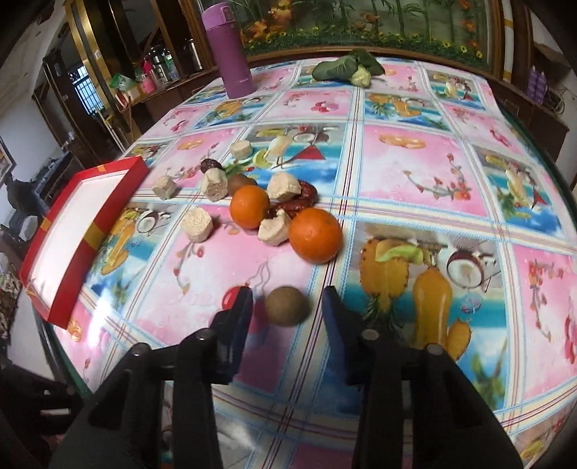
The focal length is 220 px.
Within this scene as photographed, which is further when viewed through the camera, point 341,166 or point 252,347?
point 341,166

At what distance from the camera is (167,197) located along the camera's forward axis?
0.217 meters

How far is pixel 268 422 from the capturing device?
0.086 meters

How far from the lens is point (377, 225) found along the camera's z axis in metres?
0.151

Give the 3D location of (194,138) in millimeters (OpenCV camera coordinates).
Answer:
(-150, -154, 309)

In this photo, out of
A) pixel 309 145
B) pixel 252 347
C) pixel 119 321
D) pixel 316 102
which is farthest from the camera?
pixel 316 102

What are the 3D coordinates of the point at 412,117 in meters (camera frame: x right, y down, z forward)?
(0.170, -0.160, 0.240)

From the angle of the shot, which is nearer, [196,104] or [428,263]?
[428,263]

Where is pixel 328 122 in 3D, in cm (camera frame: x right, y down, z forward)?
(5.0, -14.1, 25.2)

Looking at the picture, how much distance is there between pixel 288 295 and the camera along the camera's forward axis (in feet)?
0.375

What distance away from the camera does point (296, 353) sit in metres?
0.110

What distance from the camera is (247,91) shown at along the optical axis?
39.1 cm

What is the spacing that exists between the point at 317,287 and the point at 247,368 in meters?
0.064

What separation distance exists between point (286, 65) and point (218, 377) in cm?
60.8

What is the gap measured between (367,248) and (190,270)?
130mm

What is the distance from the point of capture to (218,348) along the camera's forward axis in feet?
0.238

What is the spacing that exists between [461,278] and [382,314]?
0.063 meters

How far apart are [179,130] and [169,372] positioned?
1.363 ft

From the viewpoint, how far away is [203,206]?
199 millimetres

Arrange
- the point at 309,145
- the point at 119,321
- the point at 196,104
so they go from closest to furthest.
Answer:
the point at 119,321, the point at 309,145, the point at 196,104

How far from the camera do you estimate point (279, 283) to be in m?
0.139

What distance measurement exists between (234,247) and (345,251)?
80 mm
